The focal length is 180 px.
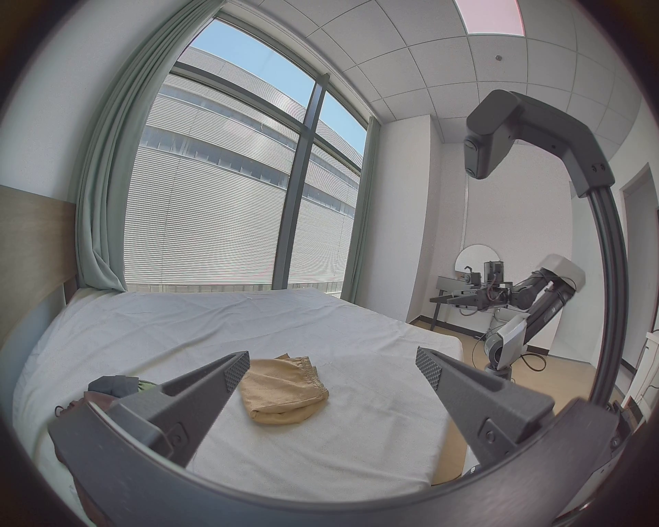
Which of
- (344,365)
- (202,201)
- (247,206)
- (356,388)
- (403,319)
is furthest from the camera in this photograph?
(403,319)

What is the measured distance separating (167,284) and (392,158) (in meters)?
2.85

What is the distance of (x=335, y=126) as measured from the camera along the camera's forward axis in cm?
198.1

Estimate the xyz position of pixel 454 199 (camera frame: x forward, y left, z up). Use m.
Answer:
(2.247, -1.887, 0.975)

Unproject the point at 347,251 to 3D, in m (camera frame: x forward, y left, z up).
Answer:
(2.339, -0.234, 0.170)

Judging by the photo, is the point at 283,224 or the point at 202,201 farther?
the point at 283,224

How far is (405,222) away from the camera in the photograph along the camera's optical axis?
2.06 m

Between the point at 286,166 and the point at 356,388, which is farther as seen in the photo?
the point at 286,166

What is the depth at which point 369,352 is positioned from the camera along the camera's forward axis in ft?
2.43

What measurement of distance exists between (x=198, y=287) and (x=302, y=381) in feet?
3.75

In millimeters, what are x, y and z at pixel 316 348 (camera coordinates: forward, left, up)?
(736, 56, -369)

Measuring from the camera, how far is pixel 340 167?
211.4 cm

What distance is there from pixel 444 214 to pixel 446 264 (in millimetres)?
753

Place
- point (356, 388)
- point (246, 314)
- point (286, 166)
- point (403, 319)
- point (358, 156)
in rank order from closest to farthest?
point (356, 388) < point (246, 314) < point (286, 166) < point (403, 319) < point (358, 156)

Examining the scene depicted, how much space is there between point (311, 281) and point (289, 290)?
0.40 metres

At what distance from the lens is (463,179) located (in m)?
2.15

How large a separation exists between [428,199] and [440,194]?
688 millimetres

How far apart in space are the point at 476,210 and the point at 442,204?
516 mm

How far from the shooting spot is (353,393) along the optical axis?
0.49 meters

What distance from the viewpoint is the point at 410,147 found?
2032mm

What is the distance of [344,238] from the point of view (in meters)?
2.27

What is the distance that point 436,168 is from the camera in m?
2.12

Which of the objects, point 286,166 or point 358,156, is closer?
point 286,166
